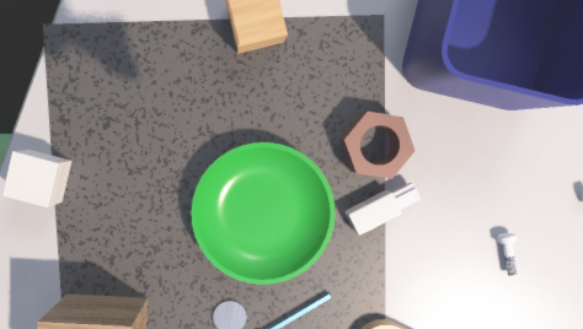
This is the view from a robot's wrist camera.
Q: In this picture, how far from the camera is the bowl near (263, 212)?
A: 35.6 cm
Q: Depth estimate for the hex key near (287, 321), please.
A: 36.1 cm
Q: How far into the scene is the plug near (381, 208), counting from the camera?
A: 35.2 cm
